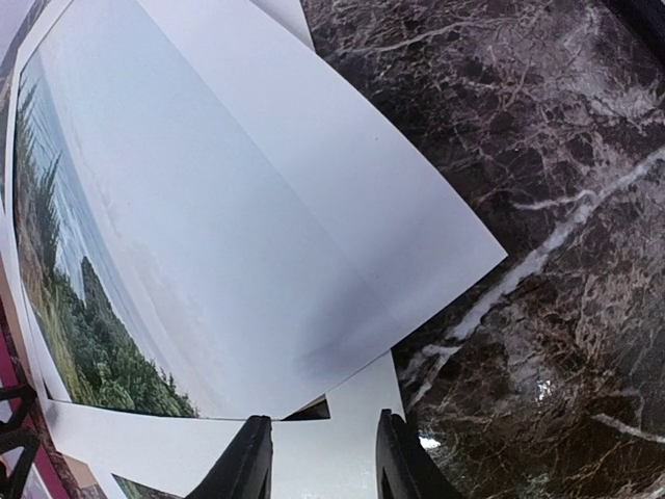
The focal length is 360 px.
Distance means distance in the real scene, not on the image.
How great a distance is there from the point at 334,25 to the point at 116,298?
0.161 metres

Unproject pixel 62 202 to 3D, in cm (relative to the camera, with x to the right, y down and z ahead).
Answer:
(-16.7, -3.1, 18.5)

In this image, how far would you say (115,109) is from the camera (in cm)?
16.0

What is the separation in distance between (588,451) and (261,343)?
4.86 inches

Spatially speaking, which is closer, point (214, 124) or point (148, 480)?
point (214, 124)

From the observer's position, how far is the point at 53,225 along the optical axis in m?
0.192

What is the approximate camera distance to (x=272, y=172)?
0.397ft

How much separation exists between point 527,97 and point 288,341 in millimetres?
112

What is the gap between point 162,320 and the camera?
0.479 feet

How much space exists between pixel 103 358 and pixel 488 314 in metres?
0.194

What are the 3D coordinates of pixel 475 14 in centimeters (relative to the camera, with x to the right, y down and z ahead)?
(5.1, -7.9, 9.3)

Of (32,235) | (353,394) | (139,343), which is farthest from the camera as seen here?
(32,235)

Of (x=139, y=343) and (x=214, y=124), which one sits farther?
(x=139, y=343)

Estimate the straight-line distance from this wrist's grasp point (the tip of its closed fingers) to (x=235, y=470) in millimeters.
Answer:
34

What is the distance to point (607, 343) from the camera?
0.082 meters

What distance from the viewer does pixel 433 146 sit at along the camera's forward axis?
102 millimetres

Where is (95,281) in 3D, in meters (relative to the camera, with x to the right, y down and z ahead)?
(-0.127, 0.017, 0.169)

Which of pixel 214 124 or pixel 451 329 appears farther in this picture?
pixel 214 124

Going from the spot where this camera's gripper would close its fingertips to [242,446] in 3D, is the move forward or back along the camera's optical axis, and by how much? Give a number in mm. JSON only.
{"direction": "back", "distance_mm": 18}

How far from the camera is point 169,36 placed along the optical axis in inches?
5.66

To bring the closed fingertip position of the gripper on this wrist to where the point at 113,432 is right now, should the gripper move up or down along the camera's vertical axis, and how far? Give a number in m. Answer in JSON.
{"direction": "down", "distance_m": 0.062}

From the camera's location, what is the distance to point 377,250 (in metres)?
0.107

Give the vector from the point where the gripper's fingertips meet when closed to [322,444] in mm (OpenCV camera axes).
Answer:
(-1, 19, 24)

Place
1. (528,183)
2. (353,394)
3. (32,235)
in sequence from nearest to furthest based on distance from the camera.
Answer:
(528,183)
(353,394)
(32,235)

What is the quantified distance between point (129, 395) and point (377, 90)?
0.615ft

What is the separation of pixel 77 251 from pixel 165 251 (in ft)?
0.280

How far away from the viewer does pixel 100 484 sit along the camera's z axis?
19.6 cm
